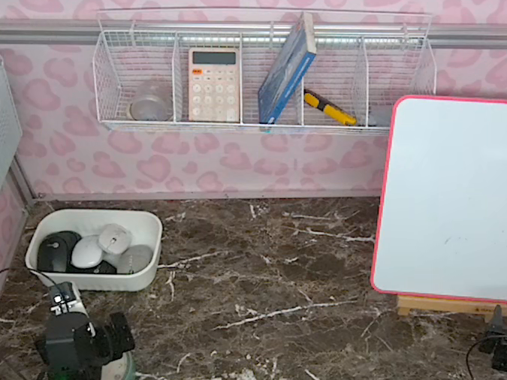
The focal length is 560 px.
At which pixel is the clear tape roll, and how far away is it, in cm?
(145, 108), 99.2 cm
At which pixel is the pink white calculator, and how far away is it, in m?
(214, 90), 0.968 m
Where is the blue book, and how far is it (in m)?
(281, 87), 0.921 m
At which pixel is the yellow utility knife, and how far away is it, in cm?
(333, 111), 99.5 cm
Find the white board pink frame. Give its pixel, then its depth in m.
(467, 197), 0.929 m
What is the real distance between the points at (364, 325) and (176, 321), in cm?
34.4
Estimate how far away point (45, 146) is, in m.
1.18
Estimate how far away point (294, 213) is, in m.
1.20
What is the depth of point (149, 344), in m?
1.00
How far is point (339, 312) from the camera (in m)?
1.04
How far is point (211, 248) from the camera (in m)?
1.14
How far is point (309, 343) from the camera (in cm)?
99.9
